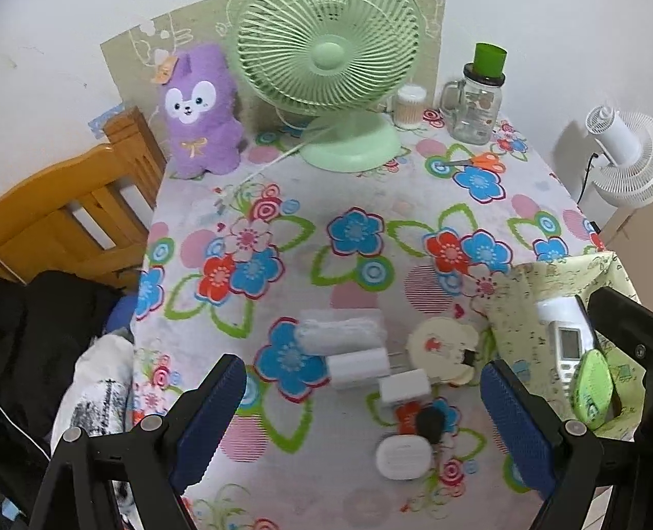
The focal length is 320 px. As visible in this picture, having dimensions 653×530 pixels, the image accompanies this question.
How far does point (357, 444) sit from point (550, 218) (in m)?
0.428

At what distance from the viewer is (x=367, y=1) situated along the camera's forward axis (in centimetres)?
22.6

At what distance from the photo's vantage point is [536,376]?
0.726ft

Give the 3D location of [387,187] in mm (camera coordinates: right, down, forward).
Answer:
(89, -117, 457)

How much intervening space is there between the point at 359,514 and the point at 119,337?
0.570m

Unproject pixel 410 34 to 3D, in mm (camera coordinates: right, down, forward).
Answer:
(85, -258, 272)

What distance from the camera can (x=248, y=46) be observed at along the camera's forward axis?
280mm

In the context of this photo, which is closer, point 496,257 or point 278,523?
point 278,523

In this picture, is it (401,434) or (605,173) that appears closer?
(401,434)

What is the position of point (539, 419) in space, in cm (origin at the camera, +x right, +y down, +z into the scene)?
(5.8, 4.3, 6.5)

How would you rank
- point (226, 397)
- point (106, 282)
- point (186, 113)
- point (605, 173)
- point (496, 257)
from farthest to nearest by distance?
point (106, 282)
point (605, 173)
point (186, 113)
point (496, 257)
point (226, 397)

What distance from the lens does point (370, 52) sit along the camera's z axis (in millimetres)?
278

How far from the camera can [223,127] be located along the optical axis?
1.504 ft

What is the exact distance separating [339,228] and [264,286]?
125mm

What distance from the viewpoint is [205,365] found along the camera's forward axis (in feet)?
1.105

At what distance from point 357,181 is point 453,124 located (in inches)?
8.73

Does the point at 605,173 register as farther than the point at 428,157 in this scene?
Yes

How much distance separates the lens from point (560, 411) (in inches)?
7.21

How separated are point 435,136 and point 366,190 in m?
0.201

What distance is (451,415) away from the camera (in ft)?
0.916

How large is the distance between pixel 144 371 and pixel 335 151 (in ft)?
1.394

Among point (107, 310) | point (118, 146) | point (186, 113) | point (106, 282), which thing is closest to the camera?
point (186, 113)

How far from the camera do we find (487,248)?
382 mm
